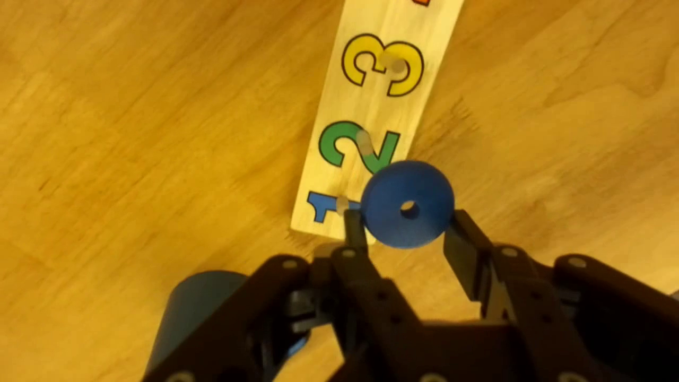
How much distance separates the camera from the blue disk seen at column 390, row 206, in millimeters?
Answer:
~164 millimeters
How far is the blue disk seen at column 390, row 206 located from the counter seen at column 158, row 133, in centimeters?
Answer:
~13.8 centimeters
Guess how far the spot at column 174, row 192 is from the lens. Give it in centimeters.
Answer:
~23.2 centimeters
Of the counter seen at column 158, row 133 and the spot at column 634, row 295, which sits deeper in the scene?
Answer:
The counter seen at column 158, row 133
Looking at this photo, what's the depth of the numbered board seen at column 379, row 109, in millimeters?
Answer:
~214 millimeters
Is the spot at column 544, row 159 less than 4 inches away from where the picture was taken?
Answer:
No
